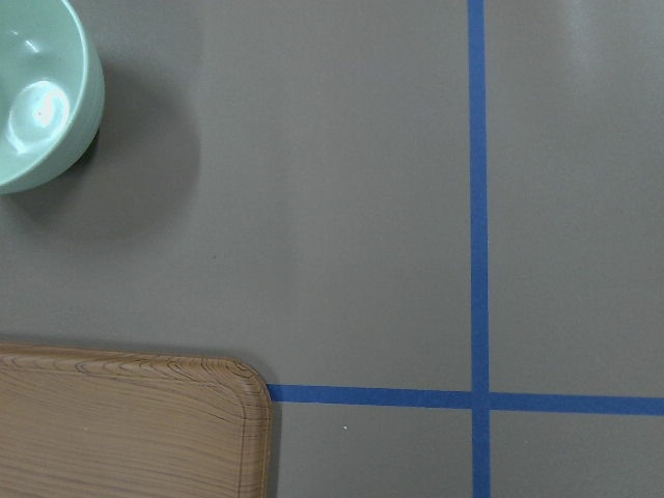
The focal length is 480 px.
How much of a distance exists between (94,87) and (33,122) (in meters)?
0.071

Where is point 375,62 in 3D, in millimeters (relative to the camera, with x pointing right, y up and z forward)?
(27, 121, 310)

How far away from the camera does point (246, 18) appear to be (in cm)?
32.2

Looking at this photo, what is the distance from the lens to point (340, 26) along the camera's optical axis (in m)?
0.315

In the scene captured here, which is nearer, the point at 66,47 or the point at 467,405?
the point at 467,405

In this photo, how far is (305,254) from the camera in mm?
298

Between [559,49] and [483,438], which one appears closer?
[483,438]

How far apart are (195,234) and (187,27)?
0.142 meters

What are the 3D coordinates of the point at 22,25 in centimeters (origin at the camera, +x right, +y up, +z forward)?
(-19.5, 14.3, 30.2)

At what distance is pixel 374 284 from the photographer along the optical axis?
11.52 inches

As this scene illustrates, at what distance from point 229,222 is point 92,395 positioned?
0.131 m

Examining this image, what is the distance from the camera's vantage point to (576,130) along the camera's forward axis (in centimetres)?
29.3

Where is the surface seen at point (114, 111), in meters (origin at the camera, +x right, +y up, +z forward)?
(-0.145, 0.093, 0.321)

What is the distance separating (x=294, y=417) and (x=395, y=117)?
194 millimetres

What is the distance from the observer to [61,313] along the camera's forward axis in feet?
1.006

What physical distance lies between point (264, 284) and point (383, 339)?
0.263 ft

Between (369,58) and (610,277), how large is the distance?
0.198m

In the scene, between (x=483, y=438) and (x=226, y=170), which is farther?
(x=226, y=170)

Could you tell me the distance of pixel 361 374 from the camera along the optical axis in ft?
0.940

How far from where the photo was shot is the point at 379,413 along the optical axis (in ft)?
0.928

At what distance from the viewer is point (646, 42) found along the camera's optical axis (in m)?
0.297
